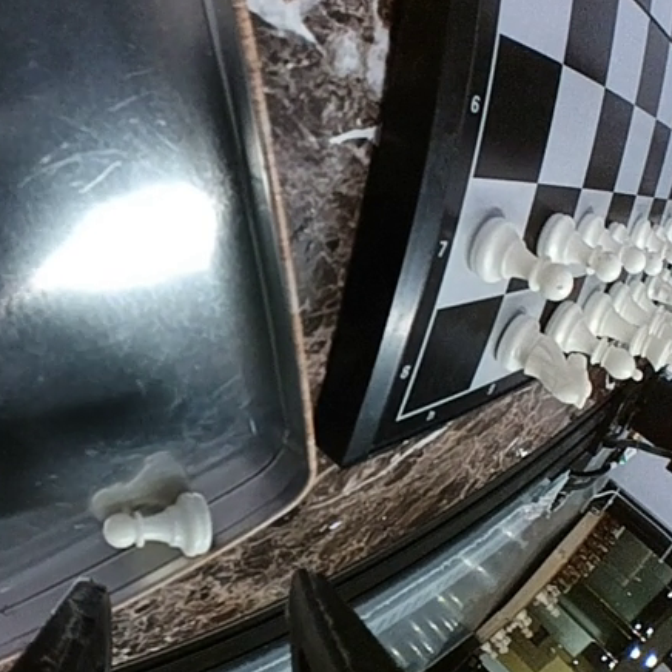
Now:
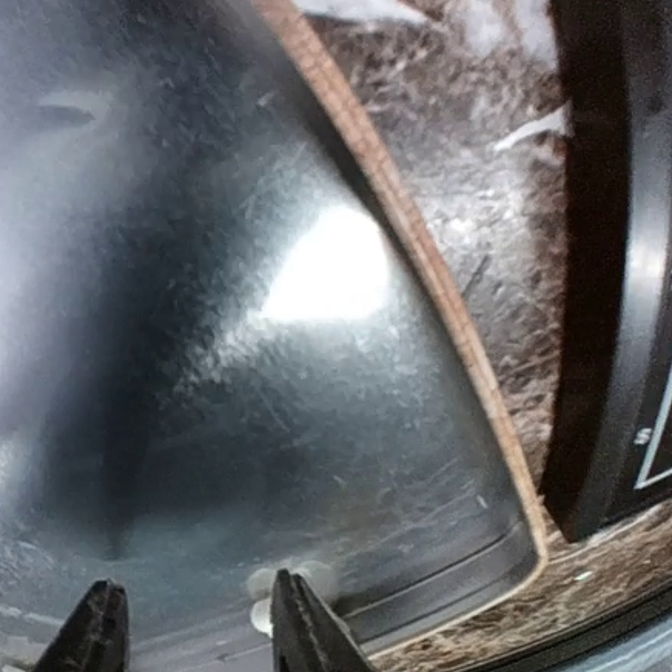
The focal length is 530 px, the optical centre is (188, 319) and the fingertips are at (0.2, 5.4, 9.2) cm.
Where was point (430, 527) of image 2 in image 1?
[210, 447]
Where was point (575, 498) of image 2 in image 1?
[352, 421]
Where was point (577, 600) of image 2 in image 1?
[328, 551]
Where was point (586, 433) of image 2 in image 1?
[360, 371]
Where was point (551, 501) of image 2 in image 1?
[323, 437]
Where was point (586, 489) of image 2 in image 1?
[360, 414]
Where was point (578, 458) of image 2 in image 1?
[352, 392]
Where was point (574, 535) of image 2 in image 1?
[346, 457]
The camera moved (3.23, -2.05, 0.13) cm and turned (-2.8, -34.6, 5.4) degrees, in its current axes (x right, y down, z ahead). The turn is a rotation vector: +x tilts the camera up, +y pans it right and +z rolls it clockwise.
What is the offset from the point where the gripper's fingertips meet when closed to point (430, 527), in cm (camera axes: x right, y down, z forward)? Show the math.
In image 1: (210, 447)
Lens distortion: too large to triangulate
Depth ≈ 9.8 cm
Right of the camera ≈ 5.1 cm
Down from the camera ≈ 4.4 cm
From the fingertips = (right, down, depth) − fingertips = (5.1, 4.4, 9.8) − (0.2, 5.4, 9.2) = (4.9, -1.0, 0.6) cm
Between the fingers? maybe
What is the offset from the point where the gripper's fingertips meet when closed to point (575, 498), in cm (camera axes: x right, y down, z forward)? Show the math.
In image 1: (352, 421)
Lens distortion: too large to triangulate
Depth ≈ 7.9 cm
Right of the camera ≈ 7.5 cm
Down from the camera ≈ 3.5 cm
From the fingertips = (right, down, depth) − fingertips = (7.5, 3.5, 7.9) − (0.2, 5.4, 9.2) = (7.3, -1.9, -1.3) cm
Between the fingers? no
